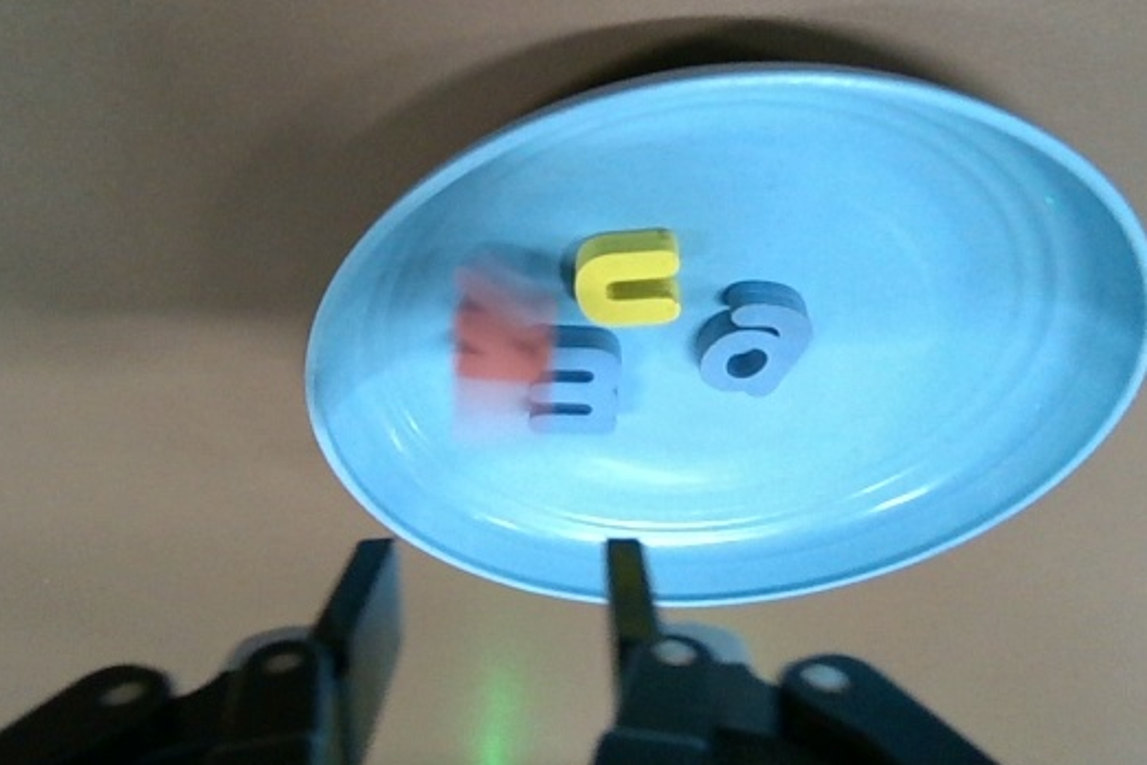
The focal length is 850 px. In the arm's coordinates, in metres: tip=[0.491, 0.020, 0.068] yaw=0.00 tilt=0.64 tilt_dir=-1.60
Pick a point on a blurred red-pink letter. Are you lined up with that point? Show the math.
Blurred red-pink letter: pixel (502, 357)
Spot straight below the gripper: (512, 359)
Error right in the picture ~ -0.003 m
Error up in the picture ~ 0.000 m
Picture right, in the arm's axes = (cos(yaw), sin(yaw)) = (cos(0.00), sin(0.00)) = (1.000, 0.000)
Picture up, in the arm's axes = (-sin(yaw), cos(yaw)) = (0.000, 1.000)
Move = error right * picture right + error up * picture up = -0.003 * (1.000, 0.000) + 0.000 * (0.000, 1.000) = (-0.003, 0.000) m
New position = tip + move = (0.491, 0.020) + (-0.003, 0.000) = (0.488, 0.020) m
Length of the move = sqrt((-0.003)**2 + 0.000**2) = 0.003 m
Lined up (within 0.02 m)? 0.003 < 0.02, so yes
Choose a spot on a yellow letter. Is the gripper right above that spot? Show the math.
Yellow letter: pixel (629, 278)
Spot straight below the gripper: (512, 359)
Error right in the picture ~ 0.027 m
Error up in the picture ~ 0.023 m
Picture right, in the arm's axes = (cos(yaw), sin(yaw)) = (cos(0.00), sin(0.00)) = (1.000, 0.000)
Picture up, in the arm's axes = (-sin(yaw), cos(yaw)) = (0.000, 1.000)
Move = error right * picture right + error up * picture up = 0.027 * (1.000, 0.000) + 0.023 * (0.000, 1.000) = (0.027, 0.023) m
New position = tip + move = (0.491, 0.020) + (0.027, 0.023) = (0.518, 0.043) m
Length of the move = sqrt(0.027**2 + 0.023**2) = 0.035 m
Lined up (within 0.02 m)? 0.035 >= 0.02, so no
